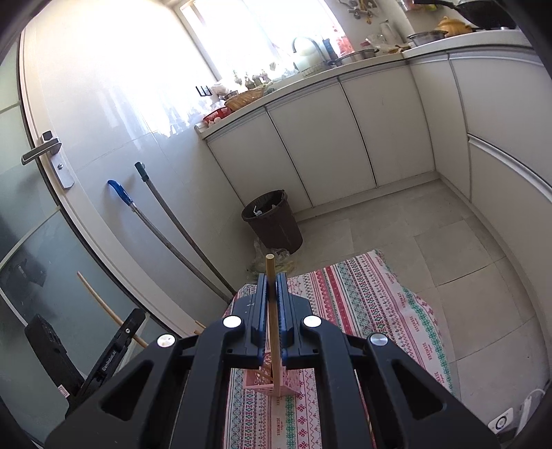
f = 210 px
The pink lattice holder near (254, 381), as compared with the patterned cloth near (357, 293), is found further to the left in the image.
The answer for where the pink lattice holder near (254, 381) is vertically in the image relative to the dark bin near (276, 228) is down.
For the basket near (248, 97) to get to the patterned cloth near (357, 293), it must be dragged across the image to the right.
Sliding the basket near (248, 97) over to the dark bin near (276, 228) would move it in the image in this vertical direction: down.
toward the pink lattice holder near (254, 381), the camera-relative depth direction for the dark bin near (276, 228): closer
